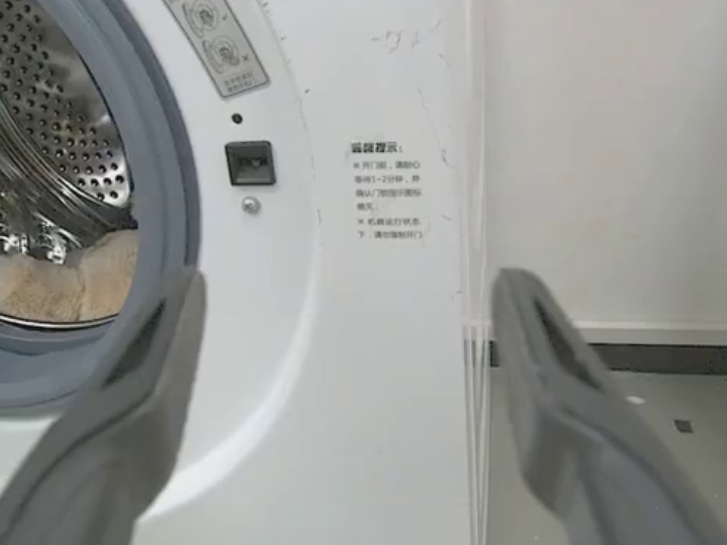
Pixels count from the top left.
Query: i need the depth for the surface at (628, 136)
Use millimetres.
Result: 819
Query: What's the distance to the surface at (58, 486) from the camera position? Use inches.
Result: 2.9
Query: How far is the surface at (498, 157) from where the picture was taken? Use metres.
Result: 0.861
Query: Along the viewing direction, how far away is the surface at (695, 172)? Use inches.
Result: 32.5
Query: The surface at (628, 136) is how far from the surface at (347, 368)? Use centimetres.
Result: 57.7
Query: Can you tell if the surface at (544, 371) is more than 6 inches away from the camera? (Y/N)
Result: N
